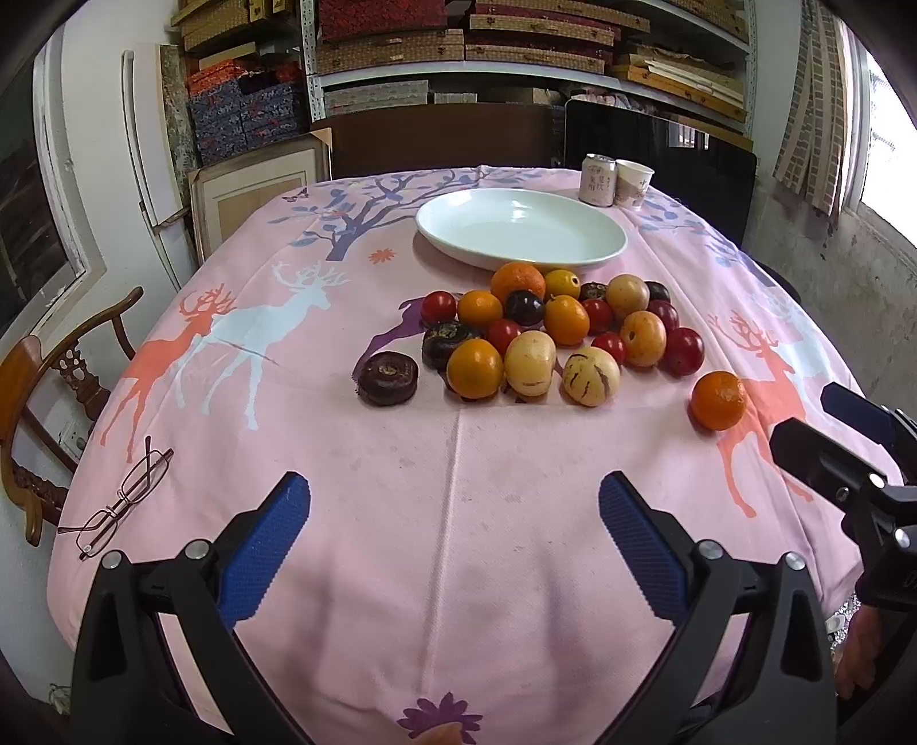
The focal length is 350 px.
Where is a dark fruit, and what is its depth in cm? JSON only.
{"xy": [387, 381], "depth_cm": 22.7}
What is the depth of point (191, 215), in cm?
108.9
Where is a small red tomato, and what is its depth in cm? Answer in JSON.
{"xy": [437, 309], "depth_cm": 28.2}
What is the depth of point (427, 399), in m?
0.24
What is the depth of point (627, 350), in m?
0.25
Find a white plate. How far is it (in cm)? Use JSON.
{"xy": [485, 228], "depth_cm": 42.0}
